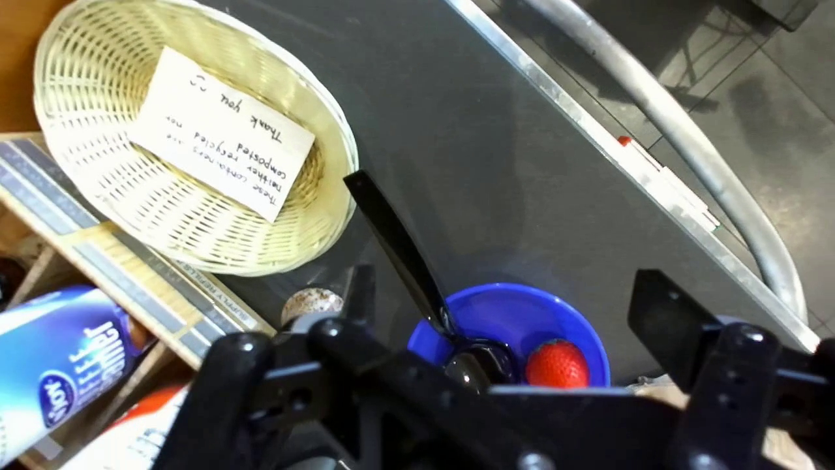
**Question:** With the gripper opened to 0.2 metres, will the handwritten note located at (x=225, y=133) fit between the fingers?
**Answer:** Yes

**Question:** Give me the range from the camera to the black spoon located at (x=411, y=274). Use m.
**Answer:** 0.321 metres

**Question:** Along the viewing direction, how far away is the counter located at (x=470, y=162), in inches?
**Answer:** 13.7 inches

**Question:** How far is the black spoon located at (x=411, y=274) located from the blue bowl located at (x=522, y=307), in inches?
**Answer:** 3.3 inches

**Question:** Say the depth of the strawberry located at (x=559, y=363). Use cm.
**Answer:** 33.7 centimetres

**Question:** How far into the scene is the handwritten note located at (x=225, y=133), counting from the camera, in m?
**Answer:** 0.356 metres

